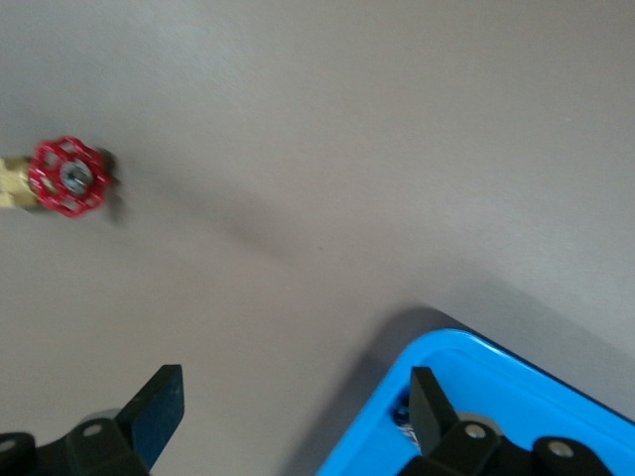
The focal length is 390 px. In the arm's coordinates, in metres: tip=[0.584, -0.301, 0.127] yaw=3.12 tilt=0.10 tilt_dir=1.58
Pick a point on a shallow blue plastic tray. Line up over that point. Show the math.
Shallow blue plastic tray: pixel (483, 381)
Going straight down, the gripper lands at: (306, 290)
Offset right in the picture ≈ 0.141 m
Offset up in the picture ≈ -0.079 m
Picture right, in the arm's axes = (cos(yaw), sin(yaw)) = (cos(3.12), sin(3.12)) = (-1.000, 0.022)
Picture up, in the arm's axes = (-sin(yaw), cos(yaw)) = (-0.022, -1.000)
Move = offset right * picture right + offset up * picture up = 0.141 * (-1.000, 0.022) + (-0.079) * (-0.022, -1.000) = (-0.139, 0.082) m
New position = tip + move = (0.584, -0.301) + (-0.139, 0.082) = (0.445, -0.219) m
Distance to move = sqrt((-0.139)^2 + 0.082^2) = 0.161 m
Lined up before moving (within 0.02 m)? 0.161 >= 0.02, so no
